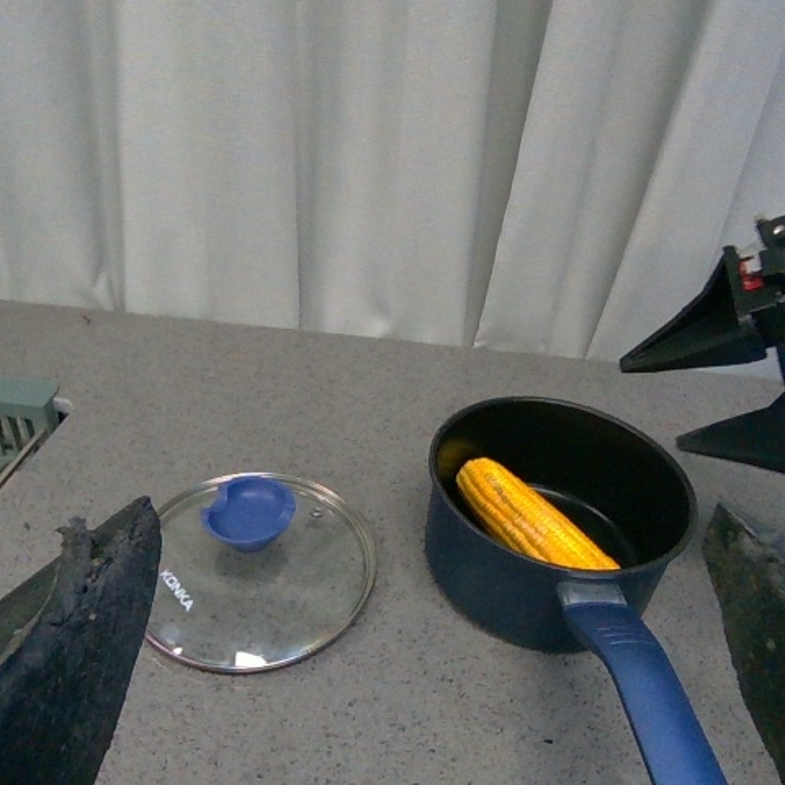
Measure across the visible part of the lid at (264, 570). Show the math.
Physical span ≈ 12.3 cm
Edges: (254, 671), (274, 475)
Span in the image = sqrt((274 - 254)^2 + (671 - 475)^2) = 197 px
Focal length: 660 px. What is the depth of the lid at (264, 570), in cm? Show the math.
Depth = focal length * physical span / span in the image = 660 * 12.3 / 197 = 41.2 cm
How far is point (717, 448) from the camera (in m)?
0.361
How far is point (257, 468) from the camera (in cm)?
53.5
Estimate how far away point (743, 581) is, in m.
0.089
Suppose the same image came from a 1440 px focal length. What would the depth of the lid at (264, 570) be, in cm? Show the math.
Depth = focal length * physical span / span in the image = 1440 * 12.3 / 197 = 89.9 cm
